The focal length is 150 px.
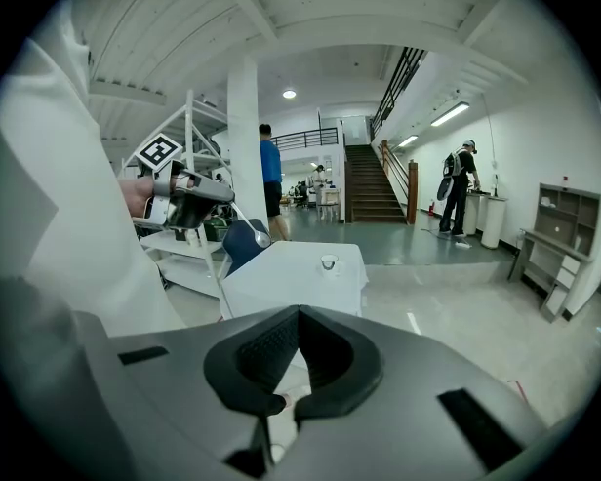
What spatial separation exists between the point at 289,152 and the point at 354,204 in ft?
18.122

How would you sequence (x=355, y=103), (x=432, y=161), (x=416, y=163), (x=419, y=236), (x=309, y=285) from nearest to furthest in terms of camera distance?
1. (x=309, y=285)
2. (x=419, y=236)
3. (x=416, y=163)
4. (x=432, y=161)
5. (x=355, y=103)

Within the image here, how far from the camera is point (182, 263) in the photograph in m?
1.913

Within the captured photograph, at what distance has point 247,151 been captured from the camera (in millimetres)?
1334

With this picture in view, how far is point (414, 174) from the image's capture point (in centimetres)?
243.8

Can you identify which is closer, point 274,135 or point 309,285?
point 309,285

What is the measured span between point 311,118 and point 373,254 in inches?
308.22

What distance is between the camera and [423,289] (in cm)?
132.2

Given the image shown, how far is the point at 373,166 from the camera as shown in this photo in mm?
4522

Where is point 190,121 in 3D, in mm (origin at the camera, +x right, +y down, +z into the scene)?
(-895, -955, 824)

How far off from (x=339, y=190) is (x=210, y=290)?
3247mm

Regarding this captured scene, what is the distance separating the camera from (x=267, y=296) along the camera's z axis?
1.913 ft

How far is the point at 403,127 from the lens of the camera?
9.913 ft

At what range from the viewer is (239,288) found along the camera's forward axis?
0.645 metres

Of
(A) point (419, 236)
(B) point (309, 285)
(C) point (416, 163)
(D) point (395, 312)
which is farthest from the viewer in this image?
(C) point (416, 163)

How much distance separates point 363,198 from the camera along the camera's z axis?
11.682ft

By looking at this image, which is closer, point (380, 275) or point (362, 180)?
point (380, 275)

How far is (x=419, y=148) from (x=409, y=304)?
5.304 meters

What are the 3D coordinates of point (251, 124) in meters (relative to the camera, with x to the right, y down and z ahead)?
(-0.527, -1.225, 1.272)

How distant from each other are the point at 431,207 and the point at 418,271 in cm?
365.8

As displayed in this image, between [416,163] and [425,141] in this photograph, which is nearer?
[416,163]

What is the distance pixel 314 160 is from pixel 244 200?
22.635ft

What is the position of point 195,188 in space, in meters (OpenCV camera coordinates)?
(-0.189, -0.092, 0.225)
